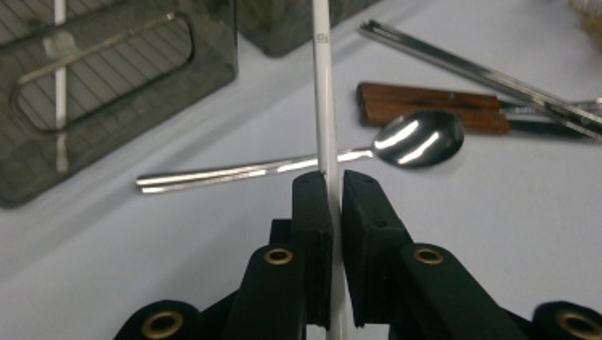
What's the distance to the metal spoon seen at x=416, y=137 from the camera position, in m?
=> About 0.205 meters.
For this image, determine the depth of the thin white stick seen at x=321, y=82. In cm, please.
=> About 13.2 centimeters.
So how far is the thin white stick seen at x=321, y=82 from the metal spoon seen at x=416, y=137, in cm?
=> About 9.6 centimeters.
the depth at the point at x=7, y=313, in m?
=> About 0.144 meters.
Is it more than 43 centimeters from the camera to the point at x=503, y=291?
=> Nope.
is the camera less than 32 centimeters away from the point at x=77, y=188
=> Yep.
